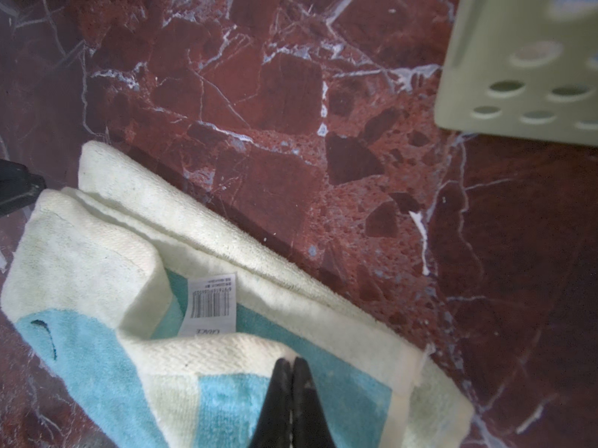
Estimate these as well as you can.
Q1. Please tell me the depth of the spot at <516, 303> as seen from the camera. In cm, please.
A1. 10.4 cm

Q2. Please tell me the depth of the spot at <45, 319> as seen from the camera. In cm, please.
A2. 15.7 cm

Q3. Guess how far the spot at <391, 33> is from the lens. In cm, please.
A3. 12.6 cm

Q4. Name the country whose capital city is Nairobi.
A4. Nairobi is the capital of Kenya.

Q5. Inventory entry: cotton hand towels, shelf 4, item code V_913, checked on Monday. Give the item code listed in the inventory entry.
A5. V_913

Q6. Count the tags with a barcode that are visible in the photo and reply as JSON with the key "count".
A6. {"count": 1}

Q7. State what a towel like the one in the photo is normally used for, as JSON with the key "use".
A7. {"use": "drying things"}

Q8. What distance separates the white barcode label located at <210, 306> from the camera in cm?
A8. 12.6 cm

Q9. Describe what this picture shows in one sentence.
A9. A cream and light blue cloth with a white tag lies on a dark red, marble-patterned surface, with dark gripper tips near it and part of a pale plastic container with holes at the top right.

